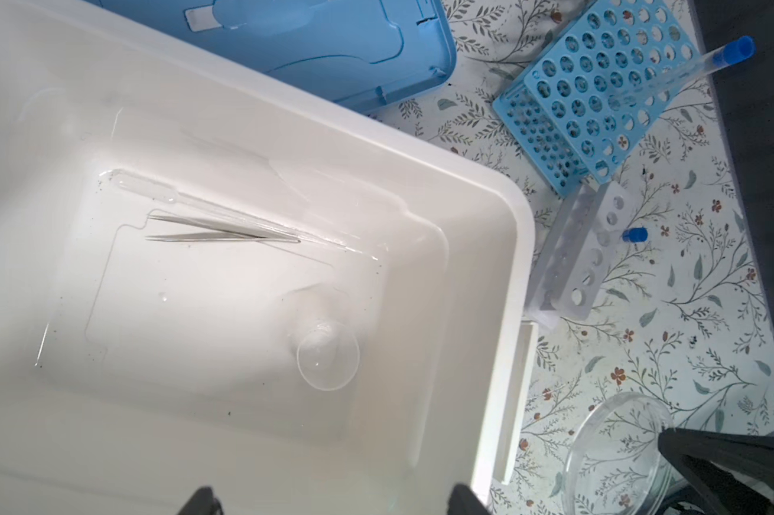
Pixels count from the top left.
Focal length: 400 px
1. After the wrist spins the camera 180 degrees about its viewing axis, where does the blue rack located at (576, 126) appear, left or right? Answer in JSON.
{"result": "left"}
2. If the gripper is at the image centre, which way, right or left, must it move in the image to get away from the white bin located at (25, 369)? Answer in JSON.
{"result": "right"}
